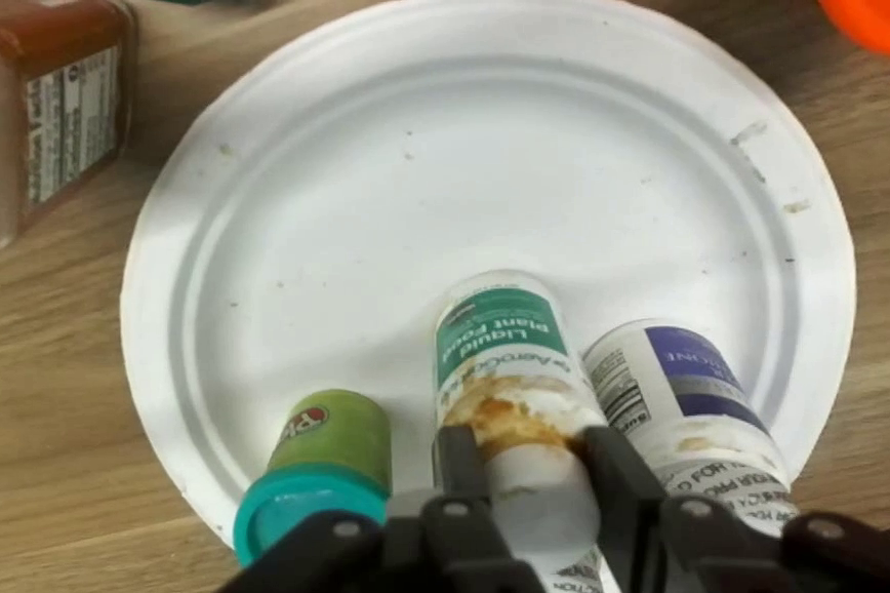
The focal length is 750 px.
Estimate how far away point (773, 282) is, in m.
0.218
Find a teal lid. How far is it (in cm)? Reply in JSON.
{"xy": [299, 490], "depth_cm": 20.9}
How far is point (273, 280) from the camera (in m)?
0.236
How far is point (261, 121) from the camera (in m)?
0.192
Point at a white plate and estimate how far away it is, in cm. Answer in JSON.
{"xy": [463, 136], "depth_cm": 21.0}
